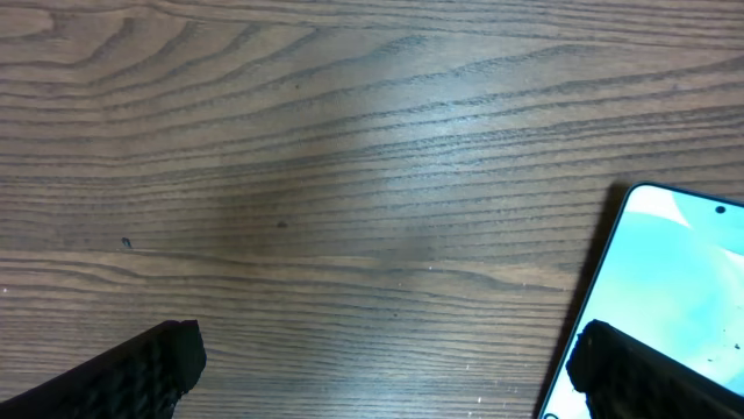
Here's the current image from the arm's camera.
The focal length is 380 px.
| end effector approach offset of the phone at pixel (665, 292) | 4.0 in |
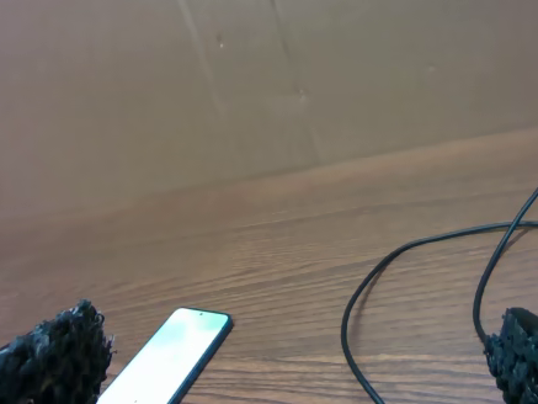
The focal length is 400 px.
| end effector approach offset of the phone at pixel (154, 381) | 6.3 in |
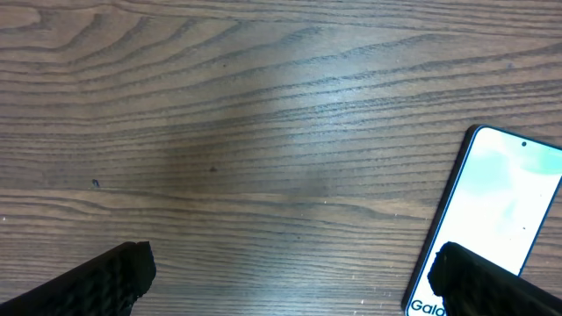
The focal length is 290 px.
| end effector approach offset of the phone at pixel (502, 187) | 4.1 in |
